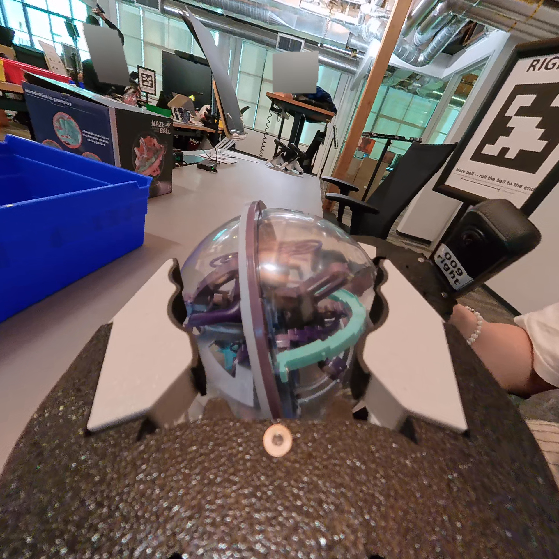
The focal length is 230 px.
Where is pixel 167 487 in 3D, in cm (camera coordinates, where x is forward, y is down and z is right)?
(4.3, 3.8, -2.1)

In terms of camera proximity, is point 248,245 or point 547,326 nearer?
point 248,245

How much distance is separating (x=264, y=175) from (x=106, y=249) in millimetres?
1086

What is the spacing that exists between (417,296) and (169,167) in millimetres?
633

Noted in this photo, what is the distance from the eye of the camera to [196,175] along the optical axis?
2.796ft

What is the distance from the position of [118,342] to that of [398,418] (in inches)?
3.41

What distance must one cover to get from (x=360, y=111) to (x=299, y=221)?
419.2 cm

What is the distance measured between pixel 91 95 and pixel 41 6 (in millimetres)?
8322

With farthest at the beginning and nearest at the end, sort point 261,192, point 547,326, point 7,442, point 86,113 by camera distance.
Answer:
point 261,192 > point 86,113 > point 547,326 > point 7,442

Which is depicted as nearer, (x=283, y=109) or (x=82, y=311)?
(x=82, y=311)

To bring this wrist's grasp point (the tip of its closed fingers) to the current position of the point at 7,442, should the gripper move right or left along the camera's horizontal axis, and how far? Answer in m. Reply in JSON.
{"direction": "left", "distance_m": 0.167}

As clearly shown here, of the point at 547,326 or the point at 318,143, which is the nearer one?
the point at 547,326

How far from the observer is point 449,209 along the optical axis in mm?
3612

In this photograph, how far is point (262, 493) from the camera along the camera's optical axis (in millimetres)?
43

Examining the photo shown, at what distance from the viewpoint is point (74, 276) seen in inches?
10.35

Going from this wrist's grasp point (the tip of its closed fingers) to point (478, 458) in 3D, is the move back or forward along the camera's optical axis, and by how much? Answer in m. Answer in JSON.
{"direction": "back", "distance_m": 0.102}

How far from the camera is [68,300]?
24.3cm

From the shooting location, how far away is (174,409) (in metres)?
0.065

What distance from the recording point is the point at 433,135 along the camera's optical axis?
4.311 metres

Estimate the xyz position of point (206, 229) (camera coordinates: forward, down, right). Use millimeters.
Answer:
(479, -102, -148)

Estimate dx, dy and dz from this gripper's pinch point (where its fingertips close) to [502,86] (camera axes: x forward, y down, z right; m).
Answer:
(0.377, -0.421, 0.503)

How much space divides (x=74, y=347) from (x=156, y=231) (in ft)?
0.848

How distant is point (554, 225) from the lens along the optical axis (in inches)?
90.70

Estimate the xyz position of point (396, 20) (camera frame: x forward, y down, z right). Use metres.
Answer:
(2.885, -3.182, 1.434)

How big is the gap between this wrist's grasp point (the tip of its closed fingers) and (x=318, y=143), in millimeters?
3405

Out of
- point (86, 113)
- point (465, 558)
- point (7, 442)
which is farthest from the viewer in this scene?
point (86, 113)

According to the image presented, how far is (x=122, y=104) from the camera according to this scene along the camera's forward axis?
443 mm
